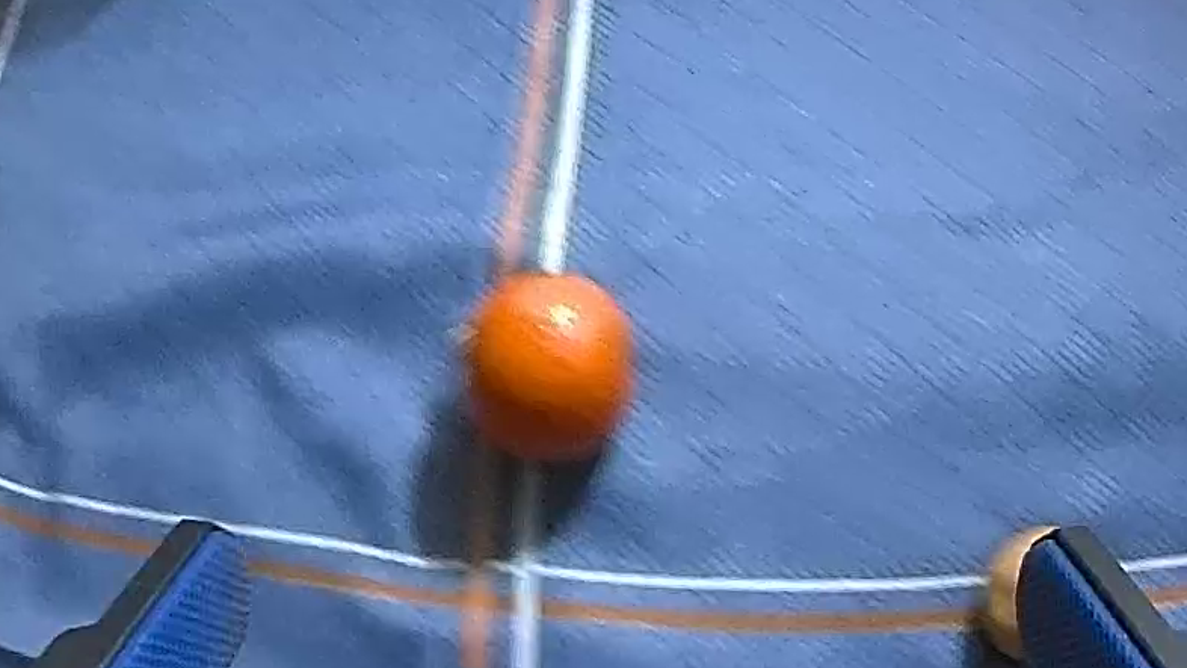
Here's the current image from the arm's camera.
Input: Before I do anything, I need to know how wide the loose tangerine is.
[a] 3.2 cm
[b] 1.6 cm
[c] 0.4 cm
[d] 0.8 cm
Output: a
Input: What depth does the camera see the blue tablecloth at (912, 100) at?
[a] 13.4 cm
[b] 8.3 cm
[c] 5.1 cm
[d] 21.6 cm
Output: d
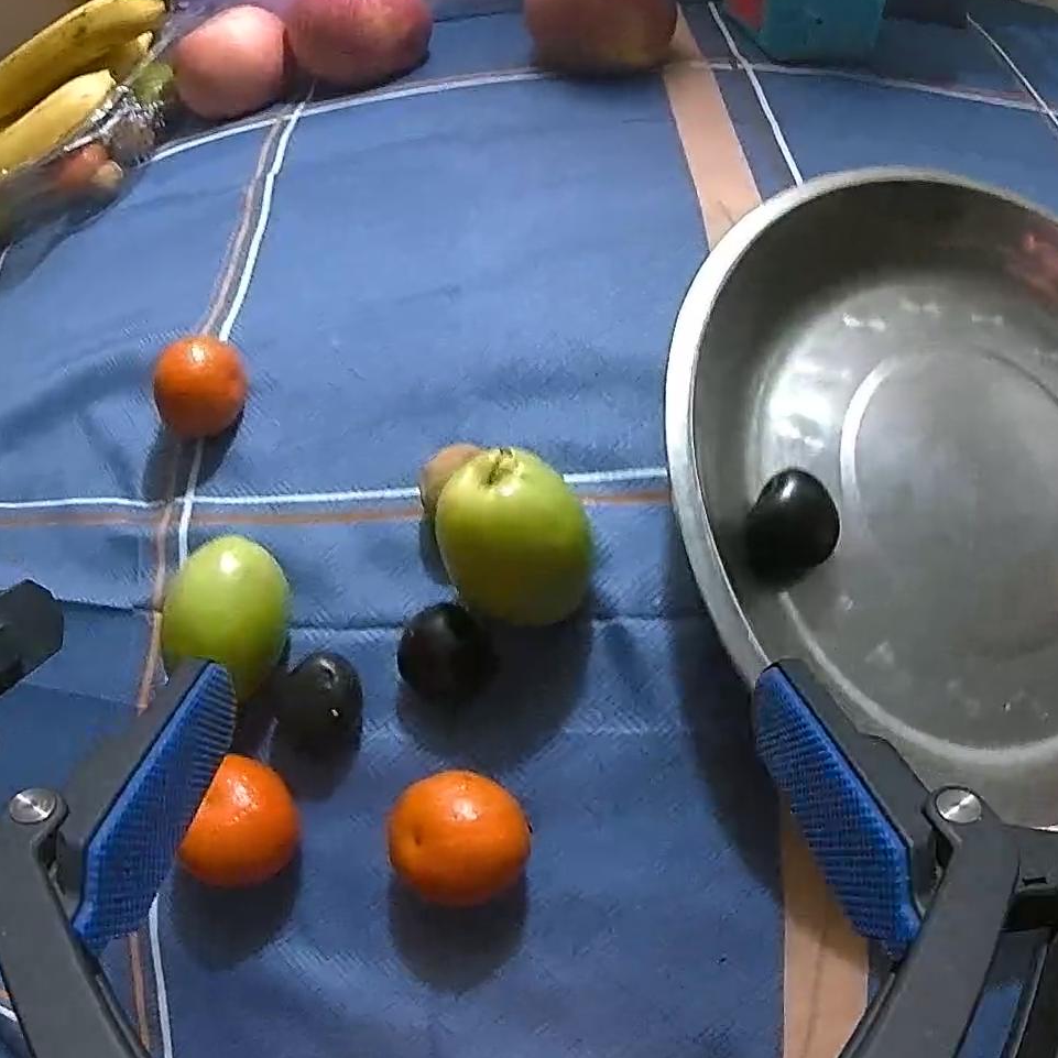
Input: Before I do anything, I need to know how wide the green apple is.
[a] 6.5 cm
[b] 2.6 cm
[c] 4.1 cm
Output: c
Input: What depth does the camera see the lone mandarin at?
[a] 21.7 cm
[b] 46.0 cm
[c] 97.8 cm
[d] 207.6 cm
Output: a
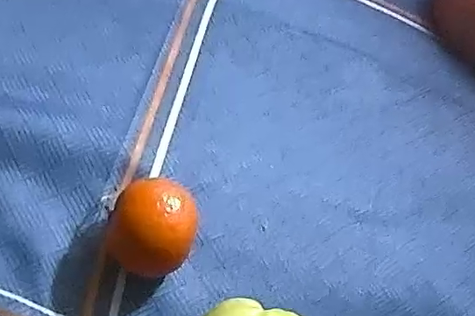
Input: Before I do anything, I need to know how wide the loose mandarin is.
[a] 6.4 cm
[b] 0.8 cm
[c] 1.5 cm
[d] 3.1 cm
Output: d
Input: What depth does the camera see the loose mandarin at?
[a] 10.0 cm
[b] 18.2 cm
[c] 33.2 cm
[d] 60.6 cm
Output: b
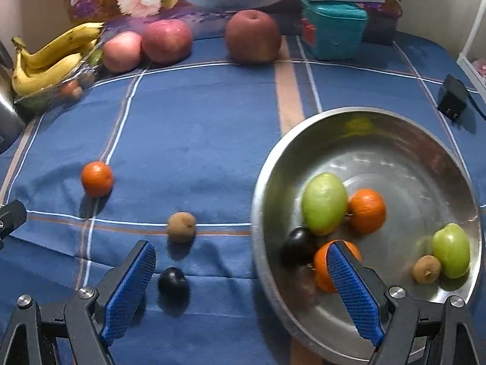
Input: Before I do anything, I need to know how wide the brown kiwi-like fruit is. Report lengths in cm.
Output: 2.4 cm
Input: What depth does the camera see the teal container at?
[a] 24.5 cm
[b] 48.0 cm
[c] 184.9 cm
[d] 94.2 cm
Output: a
